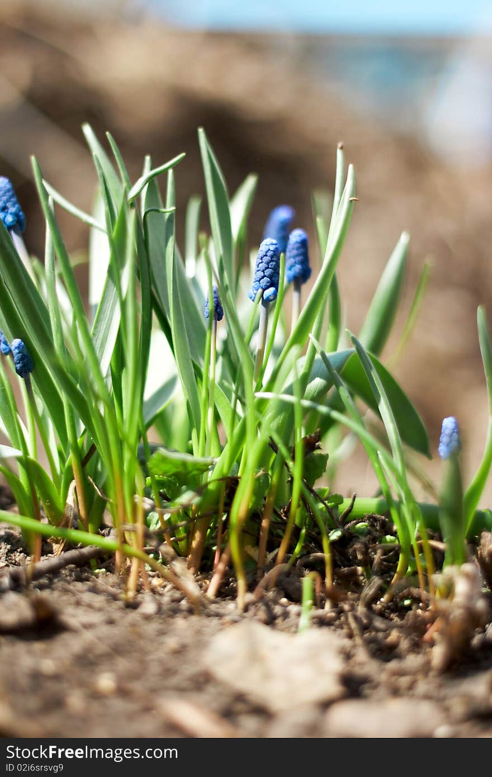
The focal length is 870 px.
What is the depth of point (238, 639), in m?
0.21
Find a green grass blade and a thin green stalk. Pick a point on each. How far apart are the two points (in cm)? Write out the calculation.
Green grass blade: at (323, 276), depth ≈ 25.0 cm
Thin green stalk: at (295, 471), depth ≈ 23.4 cm
Difference across the image ≈ 5.5 cm
Depth difference = 25.0 − 23.4 = 1.6 cm
Total distance = √(difference across the image² + depth difference²) = √(5.5² + 1.6²) = 5.7 cm
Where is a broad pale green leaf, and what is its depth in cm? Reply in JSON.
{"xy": [218, 207], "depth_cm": 30.2}
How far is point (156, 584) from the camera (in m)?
0.25
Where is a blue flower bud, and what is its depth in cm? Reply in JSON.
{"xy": [266, 271], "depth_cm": 25.7}
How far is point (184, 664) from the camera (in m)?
0.21
